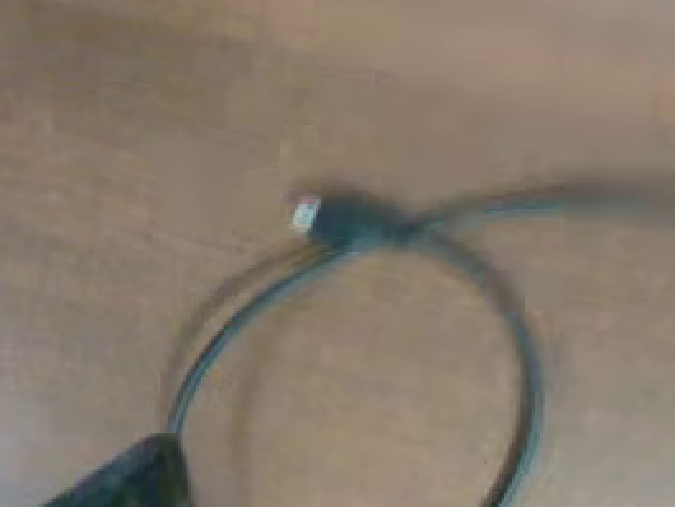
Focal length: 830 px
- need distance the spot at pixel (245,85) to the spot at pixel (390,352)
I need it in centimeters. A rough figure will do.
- distance from the spot at pixel (245,85) to the spot at pixel (390,352) is roughly 14 cm
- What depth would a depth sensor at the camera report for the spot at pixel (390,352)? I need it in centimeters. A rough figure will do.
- The range from the camera to the spot at pixel (390,352) is 37 cm.
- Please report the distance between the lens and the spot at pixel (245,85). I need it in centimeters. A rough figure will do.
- The camera is separated from the spot at pixel (245,85) by 40 cm.
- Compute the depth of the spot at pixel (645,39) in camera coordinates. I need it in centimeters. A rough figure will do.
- From where the picture was taken, the spot at pixel (645,39) is about 36 cm away.
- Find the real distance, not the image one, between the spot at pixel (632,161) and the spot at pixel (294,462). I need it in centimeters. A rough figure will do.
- Taking depth into account, the spot at pixel (632,161) and the spot at pixel (294,462) are 20 cm apart.
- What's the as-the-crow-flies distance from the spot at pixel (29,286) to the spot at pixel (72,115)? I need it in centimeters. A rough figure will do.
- From the spot at pixel (29,286) to the spot at pixel (72,115) it is 8 cm.
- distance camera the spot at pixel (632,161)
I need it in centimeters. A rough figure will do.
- The camera is separated from the spot at pixel (632,161) by 36 cm.
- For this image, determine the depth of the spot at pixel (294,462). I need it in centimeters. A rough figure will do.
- Seen from the camera, the spot at pixel (294,462) lies at a depth of 38 cm.
